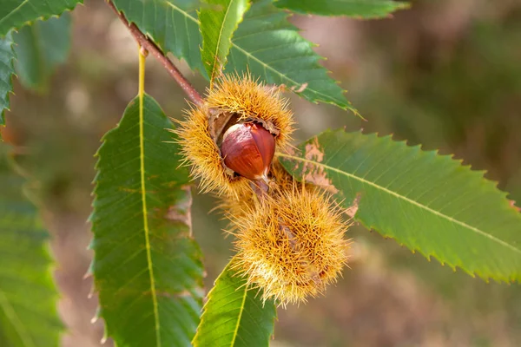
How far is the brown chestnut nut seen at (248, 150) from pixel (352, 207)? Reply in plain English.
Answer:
The brown chestnut nut seen at (248, 150) and pixel (352, 207) are 5.9 centimetres apart.
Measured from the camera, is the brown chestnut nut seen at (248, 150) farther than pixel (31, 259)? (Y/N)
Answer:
N
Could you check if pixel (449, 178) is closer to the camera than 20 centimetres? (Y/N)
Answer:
N
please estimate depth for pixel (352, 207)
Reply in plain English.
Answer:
Looking through the camera, pixel (352, 207) is about 28.5 centimetres away.
